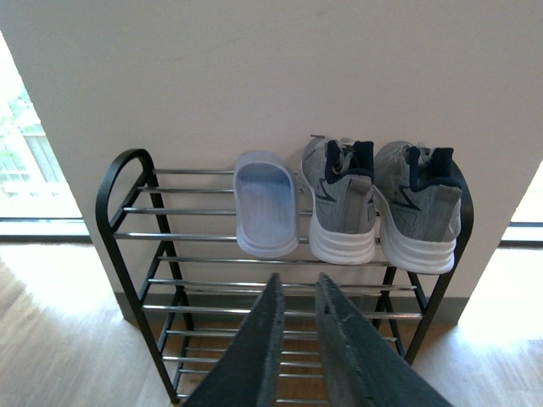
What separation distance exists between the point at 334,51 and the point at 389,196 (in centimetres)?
23.4

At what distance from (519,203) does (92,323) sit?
1.115 meters

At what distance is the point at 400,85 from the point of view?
52.1cm

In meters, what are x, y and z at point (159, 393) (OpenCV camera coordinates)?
(-0.267, 0.446, 0.801)

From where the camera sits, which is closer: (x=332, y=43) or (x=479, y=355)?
(x=332, y=43)

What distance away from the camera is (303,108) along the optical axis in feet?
1.801

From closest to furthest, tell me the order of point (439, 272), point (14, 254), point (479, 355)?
1. point (439, 272)
2. point (479, 355)
3. point (14, 254)

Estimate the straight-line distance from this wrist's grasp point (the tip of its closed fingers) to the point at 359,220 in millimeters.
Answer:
285

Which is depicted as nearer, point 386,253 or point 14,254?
point 386,253

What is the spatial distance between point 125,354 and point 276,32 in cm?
86.0

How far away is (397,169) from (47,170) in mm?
1391

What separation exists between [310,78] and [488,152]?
13.31 inches

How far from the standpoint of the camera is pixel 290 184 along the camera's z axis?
490 millimetres

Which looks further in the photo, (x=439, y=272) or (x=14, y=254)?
(x=14, y=254)

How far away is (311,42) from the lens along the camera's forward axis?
0.489m

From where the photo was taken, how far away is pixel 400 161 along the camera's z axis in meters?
0.431

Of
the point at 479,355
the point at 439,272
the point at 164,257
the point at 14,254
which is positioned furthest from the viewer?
the point at 14,254

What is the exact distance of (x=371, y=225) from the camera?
38.7 centimetres

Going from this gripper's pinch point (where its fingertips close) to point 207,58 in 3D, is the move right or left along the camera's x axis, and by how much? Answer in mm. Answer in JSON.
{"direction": "left", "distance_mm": 105}

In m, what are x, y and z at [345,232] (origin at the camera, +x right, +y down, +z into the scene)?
(0.083, 0.028, 0.377)

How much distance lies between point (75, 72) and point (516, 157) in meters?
0.753

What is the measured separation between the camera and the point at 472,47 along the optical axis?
485 millimetres

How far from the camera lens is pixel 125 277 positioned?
52.0 centimetres

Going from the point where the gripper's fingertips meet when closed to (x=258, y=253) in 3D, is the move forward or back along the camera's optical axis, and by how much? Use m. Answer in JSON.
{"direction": "forward", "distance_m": 0.313}

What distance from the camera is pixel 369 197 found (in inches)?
14.29

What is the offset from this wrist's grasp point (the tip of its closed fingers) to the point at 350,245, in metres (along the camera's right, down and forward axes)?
(0.082, 0.021, 0.283)

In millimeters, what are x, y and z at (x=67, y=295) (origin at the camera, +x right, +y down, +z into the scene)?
(-657, 283, 1077)
